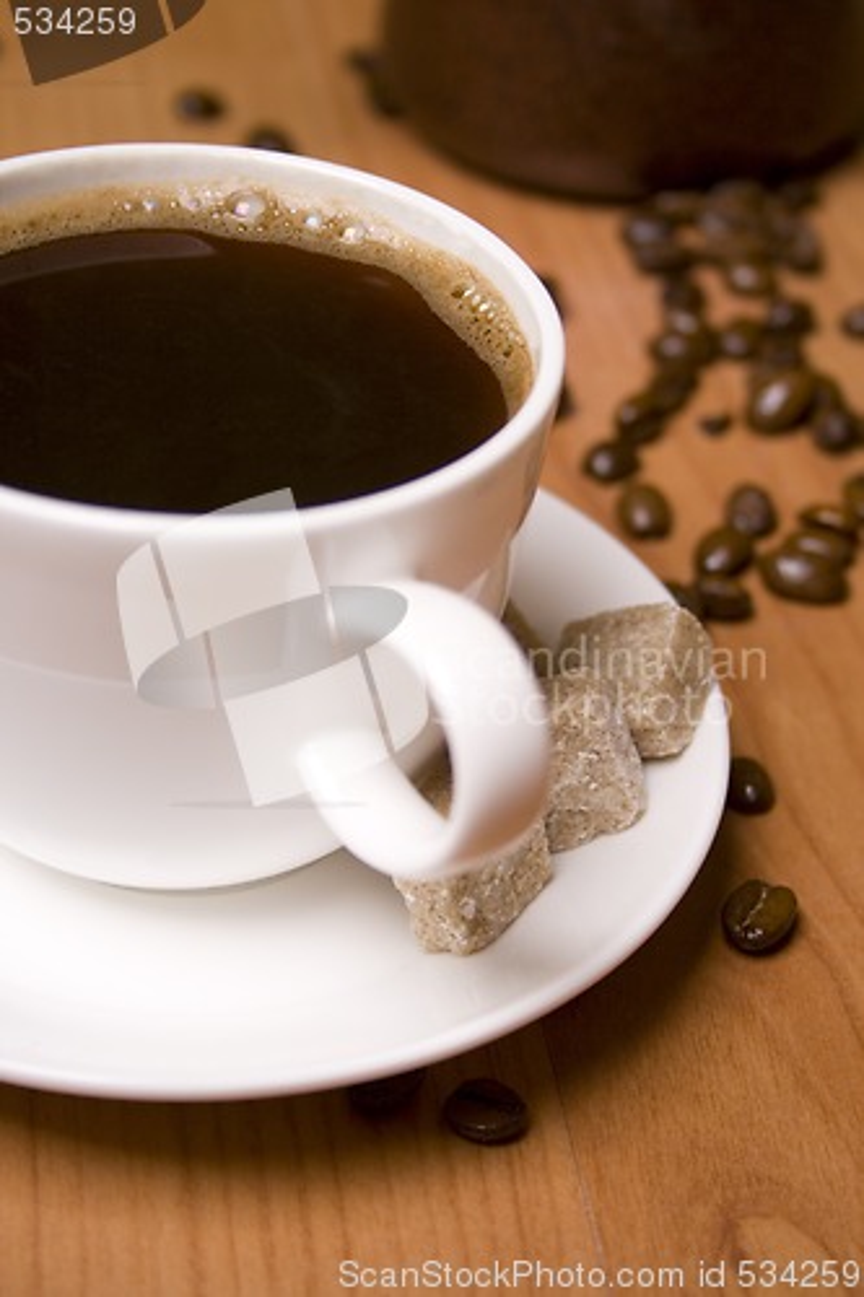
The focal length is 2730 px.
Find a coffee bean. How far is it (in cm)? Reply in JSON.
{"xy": [486, 1111], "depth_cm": 33.7}
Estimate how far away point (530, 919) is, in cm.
33.6
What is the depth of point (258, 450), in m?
0.330
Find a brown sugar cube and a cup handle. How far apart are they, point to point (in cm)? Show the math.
Brown sugar cube: pixel (476, 891), depth ≈ 33.0 cm
Cup handle: pixel (473, 737), depth ≈ 28.9 cm
Offset in the image plane ≈ 2.0 cm
Depth offset = 33.0 - 28.9 = 4.1 cm
Total distance = √(offset in the image plane² + depth offset²) = √(2.0² + 4.1²) = 4.6 cm
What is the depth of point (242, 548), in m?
0.297
